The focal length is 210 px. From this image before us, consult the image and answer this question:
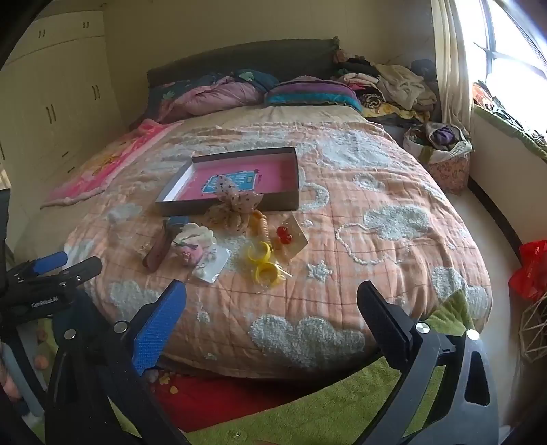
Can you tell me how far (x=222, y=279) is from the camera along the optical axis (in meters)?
0.295

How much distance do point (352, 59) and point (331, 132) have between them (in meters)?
1.556

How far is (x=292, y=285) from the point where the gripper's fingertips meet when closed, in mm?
161

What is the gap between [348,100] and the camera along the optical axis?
112.9cm

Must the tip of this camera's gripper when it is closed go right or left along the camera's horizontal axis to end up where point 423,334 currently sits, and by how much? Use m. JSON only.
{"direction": "right", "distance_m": 0.058}

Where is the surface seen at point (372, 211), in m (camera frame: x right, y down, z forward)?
(0.190, -0.025, 0.368)

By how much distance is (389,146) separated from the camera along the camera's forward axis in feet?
1.988

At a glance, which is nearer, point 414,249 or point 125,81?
point 414,249

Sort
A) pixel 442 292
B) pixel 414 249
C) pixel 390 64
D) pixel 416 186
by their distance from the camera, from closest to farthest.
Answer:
pixel 442 292, pixel 414 249, pixel 416 186, pixel 390 64

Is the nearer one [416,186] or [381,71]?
[416,186]

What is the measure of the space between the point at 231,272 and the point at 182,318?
104 millimetres

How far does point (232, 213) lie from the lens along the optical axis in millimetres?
364

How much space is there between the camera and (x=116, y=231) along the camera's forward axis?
39.8cm

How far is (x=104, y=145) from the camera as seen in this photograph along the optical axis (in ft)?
6.435

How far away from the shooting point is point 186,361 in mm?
265

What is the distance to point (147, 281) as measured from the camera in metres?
0.302

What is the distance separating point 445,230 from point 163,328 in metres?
0.454

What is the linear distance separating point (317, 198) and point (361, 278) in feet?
0.627

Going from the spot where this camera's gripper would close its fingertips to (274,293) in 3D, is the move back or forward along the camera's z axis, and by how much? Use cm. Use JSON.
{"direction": "forward", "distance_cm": 14.6}

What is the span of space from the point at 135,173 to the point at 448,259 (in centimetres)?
94.5

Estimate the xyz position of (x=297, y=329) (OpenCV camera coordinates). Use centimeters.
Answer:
(3.2, 13.4, 24.5)

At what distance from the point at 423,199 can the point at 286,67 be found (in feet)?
6.567

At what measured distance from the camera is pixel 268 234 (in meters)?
0.342

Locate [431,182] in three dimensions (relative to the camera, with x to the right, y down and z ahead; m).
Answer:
(0.414, -0.109, 0.422)

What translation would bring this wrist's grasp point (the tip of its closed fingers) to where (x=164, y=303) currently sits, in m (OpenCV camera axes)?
(-0.053, 0.002, -0.042)

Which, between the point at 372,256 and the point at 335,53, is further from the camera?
the point at 335,53

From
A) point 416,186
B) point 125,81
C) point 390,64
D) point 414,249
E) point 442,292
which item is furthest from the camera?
point 125,81
